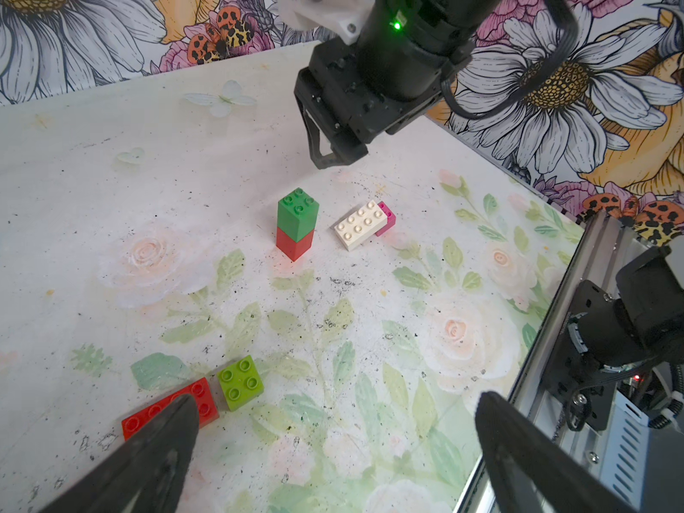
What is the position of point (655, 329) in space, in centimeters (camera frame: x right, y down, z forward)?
(29.7, 6.4, 27.6)

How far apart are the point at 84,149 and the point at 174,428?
1.489ft

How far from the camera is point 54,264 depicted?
29.1 centimetres

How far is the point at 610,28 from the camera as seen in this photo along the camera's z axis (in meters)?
0.436

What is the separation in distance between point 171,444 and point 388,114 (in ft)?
0.638

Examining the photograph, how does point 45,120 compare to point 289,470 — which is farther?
point 45,120

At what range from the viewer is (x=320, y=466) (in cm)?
24.9

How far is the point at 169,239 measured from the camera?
332 millimetres

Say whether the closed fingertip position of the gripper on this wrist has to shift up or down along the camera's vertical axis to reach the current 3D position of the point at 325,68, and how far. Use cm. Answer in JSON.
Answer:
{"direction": "up", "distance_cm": 16.3}

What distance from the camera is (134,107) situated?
439 millimetres

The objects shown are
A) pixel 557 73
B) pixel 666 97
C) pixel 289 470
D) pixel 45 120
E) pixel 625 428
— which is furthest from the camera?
pixel 557 73

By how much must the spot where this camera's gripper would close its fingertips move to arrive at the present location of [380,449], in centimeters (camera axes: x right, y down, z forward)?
(3.5, 11.5, 16.8)

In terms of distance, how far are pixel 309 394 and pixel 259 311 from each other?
0.094 m

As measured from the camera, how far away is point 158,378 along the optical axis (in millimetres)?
259

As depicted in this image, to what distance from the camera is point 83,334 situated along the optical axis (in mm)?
264

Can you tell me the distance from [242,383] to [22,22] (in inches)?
21.01

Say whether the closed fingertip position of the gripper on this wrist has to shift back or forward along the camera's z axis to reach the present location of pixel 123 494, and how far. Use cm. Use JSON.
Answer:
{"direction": "back", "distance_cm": 3.2}

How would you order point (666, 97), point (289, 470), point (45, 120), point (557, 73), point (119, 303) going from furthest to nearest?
1. point (557, 73)
2. point (666, 97)
3. point (45, 120)
4. point (119, 303)
5. point (289, 470)

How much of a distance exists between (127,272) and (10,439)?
0.469 feet

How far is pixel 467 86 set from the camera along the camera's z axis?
60.4 centimetres

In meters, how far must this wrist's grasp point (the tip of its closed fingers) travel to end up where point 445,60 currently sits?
0.182

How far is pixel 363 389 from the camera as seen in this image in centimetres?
28.8

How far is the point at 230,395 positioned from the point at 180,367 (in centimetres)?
5.9

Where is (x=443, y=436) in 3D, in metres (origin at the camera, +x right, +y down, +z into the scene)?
(0.097, 0.161, 0.280)

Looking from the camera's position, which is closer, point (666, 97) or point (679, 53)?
point (679, 53)

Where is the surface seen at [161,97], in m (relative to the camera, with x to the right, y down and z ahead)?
(-0.296, -0.246, 0.466)

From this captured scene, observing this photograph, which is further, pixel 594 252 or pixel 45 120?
pixel 594 252
